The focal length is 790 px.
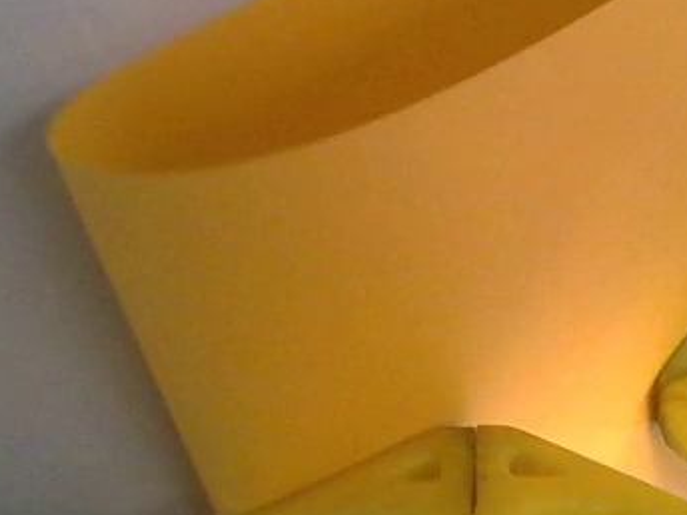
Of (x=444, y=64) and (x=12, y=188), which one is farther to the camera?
(x=444, y=64)

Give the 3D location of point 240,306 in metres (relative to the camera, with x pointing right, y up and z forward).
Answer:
(-0.009, -0.004, 0.074)

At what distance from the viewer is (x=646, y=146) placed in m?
0.102

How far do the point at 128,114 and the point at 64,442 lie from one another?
0.028 metres

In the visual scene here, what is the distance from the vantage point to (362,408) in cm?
8.6

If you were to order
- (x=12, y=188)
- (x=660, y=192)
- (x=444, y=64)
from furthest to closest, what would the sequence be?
(x=660, y=192)
(x=444, y=64)
(x=12, y=188)

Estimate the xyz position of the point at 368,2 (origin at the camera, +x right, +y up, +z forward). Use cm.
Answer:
(0.2, 2.5, 7.4)

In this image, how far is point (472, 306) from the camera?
0.091m

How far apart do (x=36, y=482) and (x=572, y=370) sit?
6.9 cm

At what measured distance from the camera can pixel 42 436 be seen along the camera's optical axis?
2.72 inches

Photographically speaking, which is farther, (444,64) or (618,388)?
(618,388)

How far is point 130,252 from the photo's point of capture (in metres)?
0.067

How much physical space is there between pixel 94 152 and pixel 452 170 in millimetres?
36

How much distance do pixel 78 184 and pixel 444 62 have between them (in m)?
0.039

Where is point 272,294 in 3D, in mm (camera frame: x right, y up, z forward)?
(-6, -3, 74)

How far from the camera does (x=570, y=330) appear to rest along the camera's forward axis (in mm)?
106

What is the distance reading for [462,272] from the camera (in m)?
0.088

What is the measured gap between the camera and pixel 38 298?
0.214 ft

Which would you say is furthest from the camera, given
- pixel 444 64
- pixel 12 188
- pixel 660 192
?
pixel 660 192

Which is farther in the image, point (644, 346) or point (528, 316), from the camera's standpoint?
point (644, 346)

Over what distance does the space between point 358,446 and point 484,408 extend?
0.020 m

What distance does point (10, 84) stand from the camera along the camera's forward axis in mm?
59

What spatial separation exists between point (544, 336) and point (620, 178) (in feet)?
0.077
